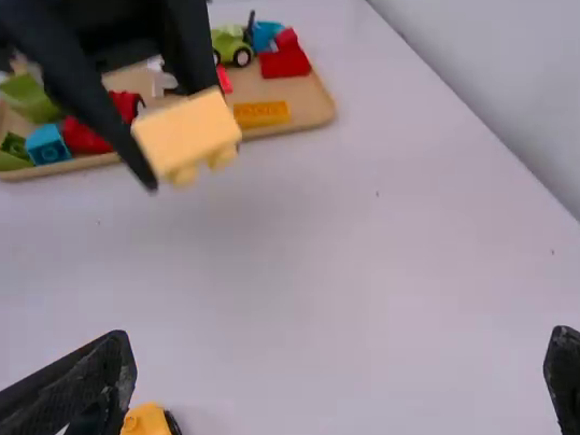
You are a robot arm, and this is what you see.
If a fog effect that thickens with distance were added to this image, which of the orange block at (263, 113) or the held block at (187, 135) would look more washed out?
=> the orange block
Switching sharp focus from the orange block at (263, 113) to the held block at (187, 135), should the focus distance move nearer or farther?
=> nearer
